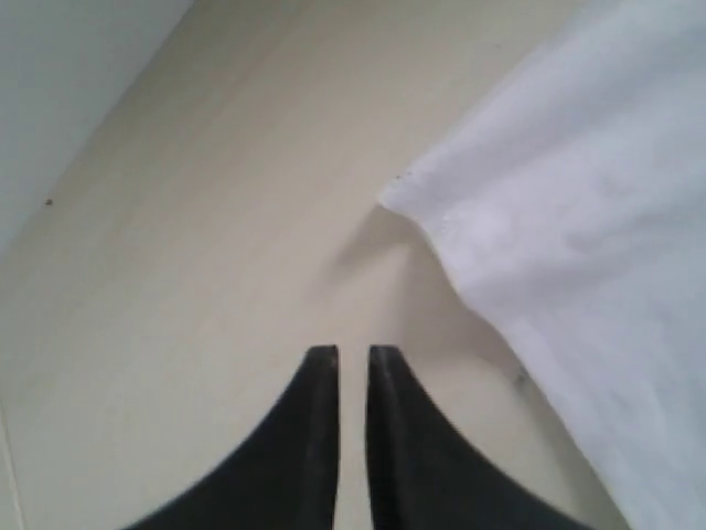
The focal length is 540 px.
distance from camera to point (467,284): 0.239 m
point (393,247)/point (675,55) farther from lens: point (393,247)
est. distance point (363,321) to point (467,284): 0.055 m
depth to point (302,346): 0.281 m
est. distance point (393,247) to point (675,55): 0.139 m
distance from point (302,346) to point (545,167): 0.146 m
